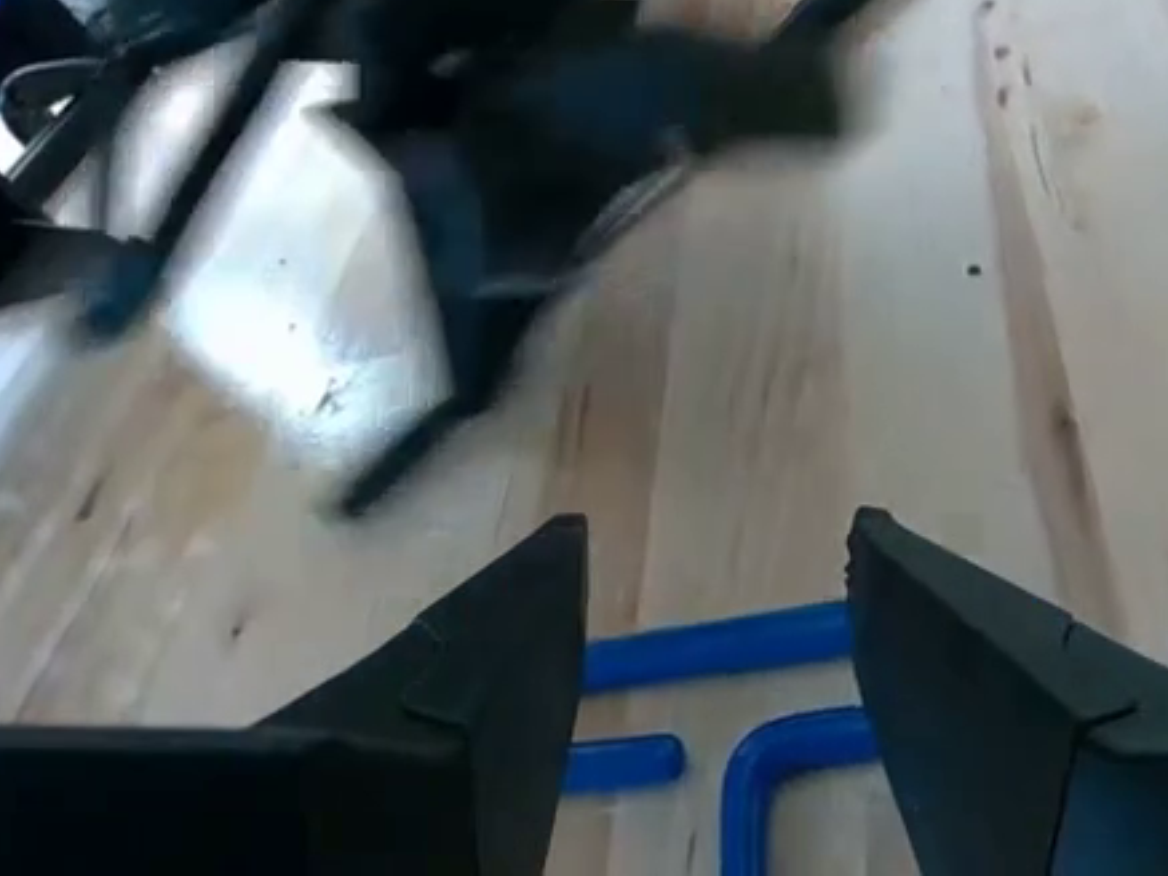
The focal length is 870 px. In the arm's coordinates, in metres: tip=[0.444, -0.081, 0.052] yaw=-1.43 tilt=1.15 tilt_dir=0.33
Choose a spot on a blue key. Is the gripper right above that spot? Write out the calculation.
Blue key: at (706, 642)
Going straight down, the gripper lands at: (827, 715)
Error right in the image ≈ -0.021 m
Error up in the image ≈ 0.017 m
Image right, in the arm's axes = (cos(yaw), sin(yaw)) = (cos(-1.43), sin(-1.43)) = (0.140, -0.990)
Image up, in the arm's axes = (-sin(yaw), cos(yaw)) = (0.990, 0.140)
Move = error right × image right + error up × image up = -0.021 × (0.140, -0.990) + 0.017 × (0.990, 0.140) = (0.014, 0.023) m
New position = tip + move = (0.444, -0.081) + (0.014, 0.023) = (0.458, -0.058) m
Length of the move = √(0.014² + 0.023²) = 0.027 m
Lined up (within 0.02 m)? 0.027 ≥ 0.02, so no
